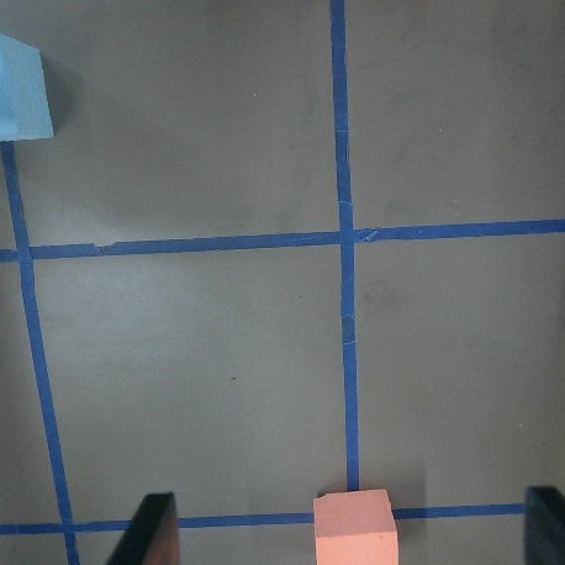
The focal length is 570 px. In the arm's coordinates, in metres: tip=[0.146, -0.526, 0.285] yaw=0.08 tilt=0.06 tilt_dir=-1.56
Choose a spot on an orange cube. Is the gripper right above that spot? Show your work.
Orange cube: at (353, 523)
Going straight down, the gripper lands at: (322, 305)
Offset right in the image ≈ 0.020 m
Offset up in the image ≈ -0.165 m
Image right, in the arm's axes = (cos(yaw), sin(yaw)) = (cos(0.08), sin(0.08)) = (0.997, 0.080)
Image up, in the arm's axes = (-sin(yaw), cos(yaw)) = (-0.080, 0.997)
Move = offset right × image right + offset up × image up = 0.020 × (0.997, 0.080) + (-0.165) × (-0.080, 0.997) = (0.033, -0.163) m
Goal = tip + move = (0.146, -0.526) + (0.033, -0.163) = (0.179, -0.689) m
Length of the move = √(0.033² + (-0.163)²) = 0.166 m
Lined up (within 0.02 m)? 0.166 ≥ 0.02, so no
